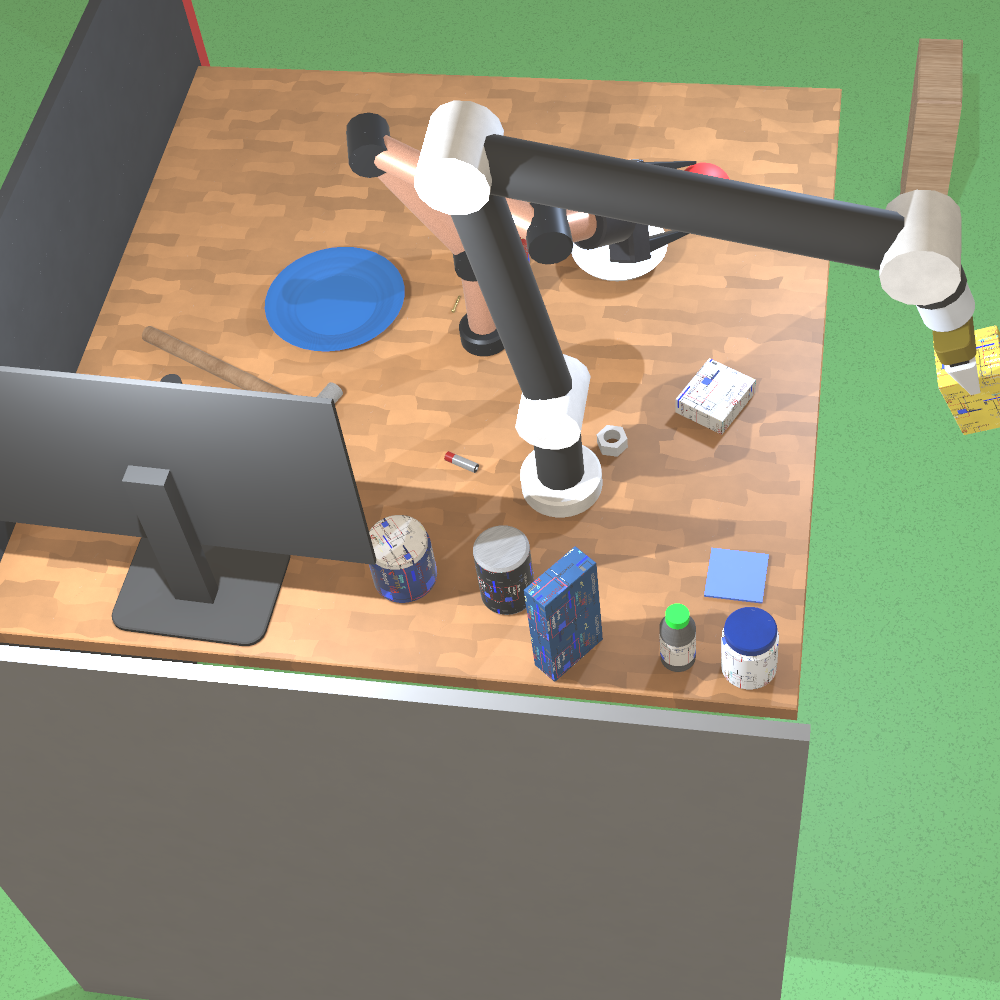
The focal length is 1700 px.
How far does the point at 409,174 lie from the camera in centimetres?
220.4

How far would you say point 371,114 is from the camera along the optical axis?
7.332 feet

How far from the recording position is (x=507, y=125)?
284.4cm

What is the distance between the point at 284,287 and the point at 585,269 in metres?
0.470

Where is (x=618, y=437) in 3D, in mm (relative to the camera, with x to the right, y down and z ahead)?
(169, -89, 2424)

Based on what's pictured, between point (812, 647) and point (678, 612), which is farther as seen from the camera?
point (812, 647)

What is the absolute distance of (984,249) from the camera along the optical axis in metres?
3.682

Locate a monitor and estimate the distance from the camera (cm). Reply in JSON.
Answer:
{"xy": [183, 490], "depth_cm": 214.8}

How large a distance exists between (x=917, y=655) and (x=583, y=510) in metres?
1.031

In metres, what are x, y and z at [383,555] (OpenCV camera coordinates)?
(-0.153, 0.073, 2.234)

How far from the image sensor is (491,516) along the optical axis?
237.1 centimetres

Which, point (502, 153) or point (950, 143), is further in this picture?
point (950, 143)

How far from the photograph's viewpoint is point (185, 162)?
286.4 centimetres

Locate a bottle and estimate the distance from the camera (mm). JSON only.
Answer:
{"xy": [677, 639], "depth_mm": 2137}

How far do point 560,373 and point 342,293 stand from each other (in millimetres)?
596

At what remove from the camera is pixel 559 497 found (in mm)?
2336

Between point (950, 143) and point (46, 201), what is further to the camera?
point (950, 143)

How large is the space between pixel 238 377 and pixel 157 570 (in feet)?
1.124

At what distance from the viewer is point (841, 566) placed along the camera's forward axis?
323.9 cm
